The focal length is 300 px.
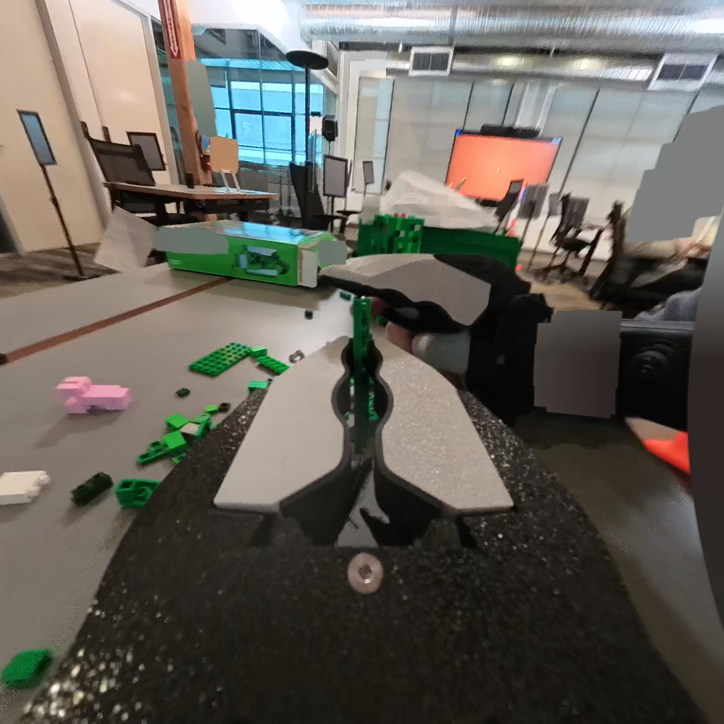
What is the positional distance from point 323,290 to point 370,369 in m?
0.470

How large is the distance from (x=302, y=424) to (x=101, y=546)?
16.0 centimetres

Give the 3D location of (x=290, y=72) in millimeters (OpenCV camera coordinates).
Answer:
(-1154, -4654, 4878)

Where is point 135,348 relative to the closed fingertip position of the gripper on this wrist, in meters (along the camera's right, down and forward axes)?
(-0.245, -0.005, 0.184)

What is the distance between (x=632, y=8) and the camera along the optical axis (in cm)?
327.4

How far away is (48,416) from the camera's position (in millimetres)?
230

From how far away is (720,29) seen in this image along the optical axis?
339.5cm

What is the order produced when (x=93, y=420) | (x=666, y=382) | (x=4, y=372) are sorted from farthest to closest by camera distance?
(x=4, y=372) → (x=93, y=420) → (x=666, y=382)

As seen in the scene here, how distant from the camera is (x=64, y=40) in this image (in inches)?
114.41

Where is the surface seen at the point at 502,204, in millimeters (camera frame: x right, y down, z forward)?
(1514, -1689, 3266)

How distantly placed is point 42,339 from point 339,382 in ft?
1.327

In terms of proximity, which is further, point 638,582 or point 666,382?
point 638,582

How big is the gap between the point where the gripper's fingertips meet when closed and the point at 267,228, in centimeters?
64.7

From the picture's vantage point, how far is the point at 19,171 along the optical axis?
9.194 feet

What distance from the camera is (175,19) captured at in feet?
8.509

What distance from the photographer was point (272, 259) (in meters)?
0.552

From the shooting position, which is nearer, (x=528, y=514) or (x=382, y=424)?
(x=528, y=514)

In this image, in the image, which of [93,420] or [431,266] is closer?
[431,266]

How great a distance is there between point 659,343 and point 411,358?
110 millimetres

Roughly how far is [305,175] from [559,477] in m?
2.039

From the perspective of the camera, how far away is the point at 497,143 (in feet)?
15.638

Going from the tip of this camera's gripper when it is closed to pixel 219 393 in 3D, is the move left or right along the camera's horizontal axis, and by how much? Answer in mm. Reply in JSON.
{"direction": "left", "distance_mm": 130}

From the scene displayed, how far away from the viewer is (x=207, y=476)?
69mm

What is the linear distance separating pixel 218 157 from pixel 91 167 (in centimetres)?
223.1

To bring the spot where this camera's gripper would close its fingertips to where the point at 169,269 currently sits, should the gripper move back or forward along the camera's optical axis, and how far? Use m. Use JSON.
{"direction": "forward", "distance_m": 0.446}

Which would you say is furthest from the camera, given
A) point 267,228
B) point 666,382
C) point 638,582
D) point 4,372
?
point 267,228

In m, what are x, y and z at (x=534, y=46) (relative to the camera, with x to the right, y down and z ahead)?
(2.256, -4.120, 3.963)
